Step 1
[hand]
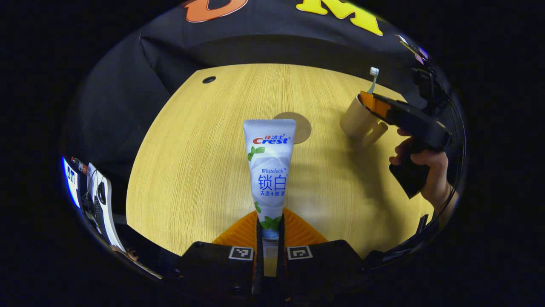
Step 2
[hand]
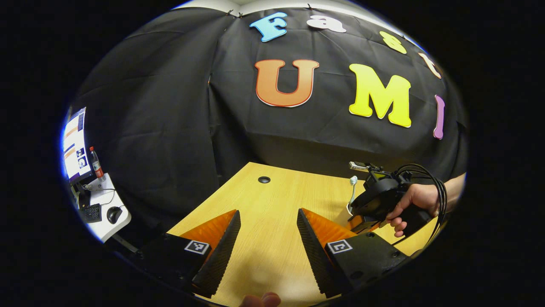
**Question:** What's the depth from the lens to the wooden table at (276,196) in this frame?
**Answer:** about 48.4 cm

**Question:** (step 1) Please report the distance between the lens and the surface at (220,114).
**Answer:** about 28.9 cm

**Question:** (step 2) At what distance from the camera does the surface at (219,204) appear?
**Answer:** about 40.8 cm

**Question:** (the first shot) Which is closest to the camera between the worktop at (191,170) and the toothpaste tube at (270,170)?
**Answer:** the toothpaste tube

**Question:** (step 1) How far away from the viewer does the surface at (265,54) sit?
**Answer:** about 41.1 cm

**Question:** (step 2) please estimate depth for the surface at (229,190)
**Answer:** about 48.9 cm

